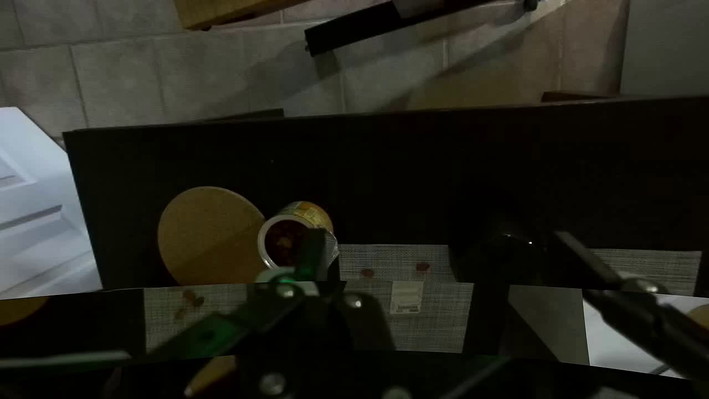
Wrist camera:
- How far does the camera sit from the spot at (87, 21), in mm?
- around 1334 millimeters
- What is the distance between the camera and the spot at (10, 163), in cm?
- around 108.5 centimeters
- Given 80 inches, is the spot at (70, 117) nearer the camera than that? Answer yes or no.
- yes
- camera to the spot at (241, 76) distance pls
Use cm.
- around 128.8 centimeters
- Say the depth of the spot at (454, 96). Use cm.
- around 118.2 centimeters
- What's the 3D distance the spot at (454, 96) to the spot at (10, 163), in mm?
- around 1228 millimeters
